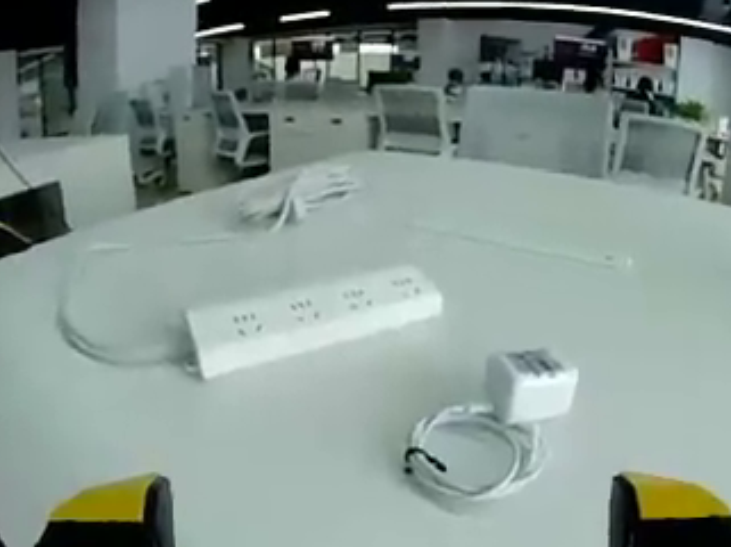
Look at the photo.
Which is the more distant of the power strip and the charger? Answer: Given the power strip and the charger, the farther one from the lens is the power strip.
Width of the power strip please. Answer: For the power strip, the width is 5.0 cm.
